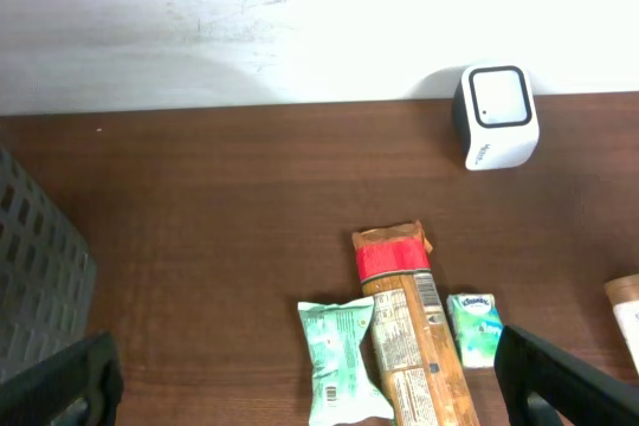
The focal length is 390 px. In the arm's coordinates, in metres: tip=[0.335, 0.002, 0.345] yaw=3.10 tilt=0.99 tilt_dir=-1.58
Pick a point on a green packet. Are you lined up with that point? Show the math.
Green packet: at (478, 327)
Going straight down, the gripper lands at: (326, 417)
Offset right in the image: about 0.165 m
Offset up in the image: about 0.085 m
Image right, in the arm's axes = (cos(yaw), sin(yaw)) = (cos(3.10), sin(3.10)) = (-0.999, 0.042)
Image up, in the arm's axes = (-sin(yaw), cos(yaw)) = (-0.042, -0.999)
Move = offset right * image right + offset up * image up = 0.165 * (-0.999, 0.042) + 0.085 * (-0.042, -0.999) = (-0.168, -0.078) m
Goal = tip + move = (0.335, 0.002) + (-0.168, -0.078) = (0.167, -0.076) m
Length of the move = sqrt((-0.168)^2 + (-0.078)^2) = 0.185 m
Lined up (within 0.02 m)? 0.185 >= 0.02, so no
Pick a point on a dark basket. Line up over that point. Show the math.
Dark basket: at (13, 266)
Going straight down, the gripper lands at: (326, 417)
Offset right in the image: about -0.266 m
Offset up in the image: about 0.106 m
Image right, in the arm's axes = (cos(yaw), sin(yaw)) = (cos(3.10), sin(3.10)) = (-0.999, 0.042)
Image up, in the arm's axes = (-sin(yaw), cos(yaw)) = (-0.042, -0.999)
Move = offset right * image right + offset up * image up = -0.266 * (-0.999, 0.042) + 0.106 * (-0.042, -0.999) = (0.261, -0.117) m
Goal = tip + move = (0.335, 0.002) + (0.261, -0.117) = (0.596, -0.115) m
Length of the move = sqrt(0.261^2 + (-0.117)^2) = 0.286 m
Lined up to begin with (within 0.02 m)? 0.286 >= 0.02, so no
